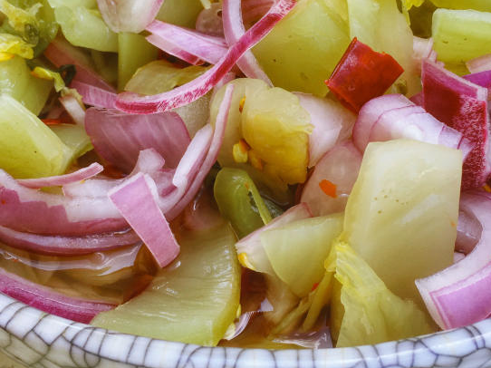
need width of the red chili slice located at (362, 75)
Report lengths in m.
0.011 metres

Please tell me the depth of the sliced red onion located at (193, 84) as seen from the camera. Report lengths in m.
0.209 metres

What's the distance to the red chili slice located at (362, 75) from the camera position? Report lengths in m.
0.202 metres

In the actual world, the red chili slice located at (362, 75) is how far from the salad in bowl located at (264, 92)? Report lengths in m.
0.019 metres

